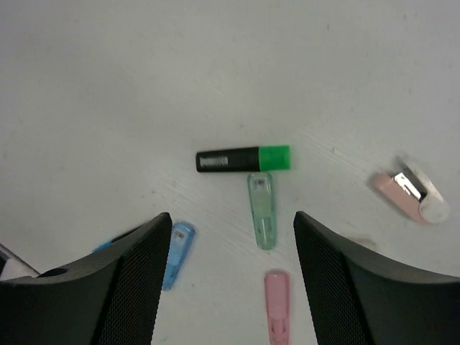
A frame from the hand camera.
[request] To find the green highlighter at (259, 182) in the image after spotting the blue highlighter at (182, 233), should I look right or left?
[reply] right
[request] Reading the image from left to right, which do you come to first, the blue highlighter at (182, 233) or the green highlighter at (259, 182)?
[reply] the blue highlighter
